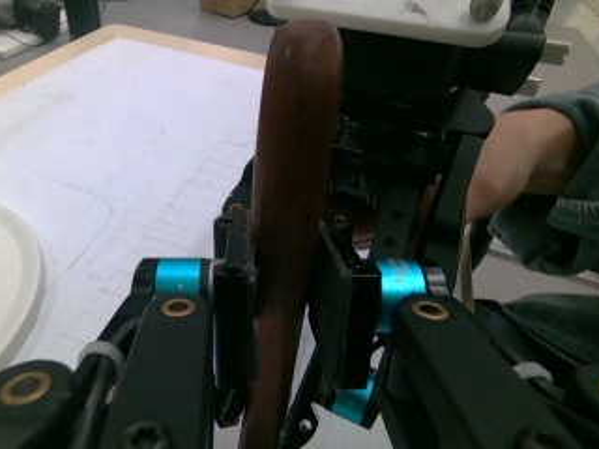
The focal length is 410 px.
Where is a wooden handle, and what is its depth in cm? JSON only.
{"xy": [302, 88], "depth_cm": 6.9}
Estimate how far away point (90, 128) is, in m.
0.426
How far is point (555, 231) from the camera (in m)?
0.233
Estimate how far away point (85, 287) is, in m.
0.281
